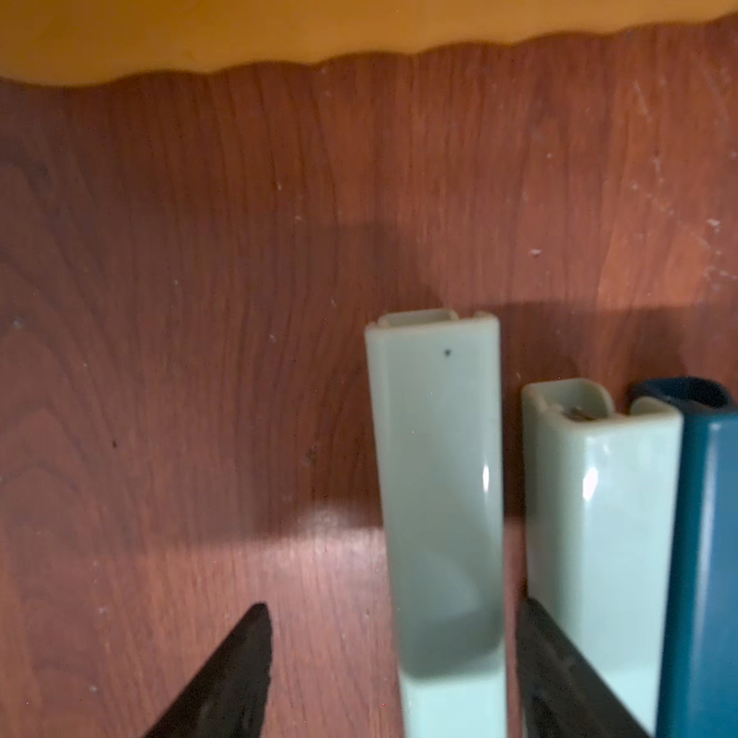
the end mint bar located at [436, 478] sideways distance from gripper	Right: 0.3 inches
forward distance from fingertips along the gripper's axis to the end mint bar located at [436, 478]	0.3 inches
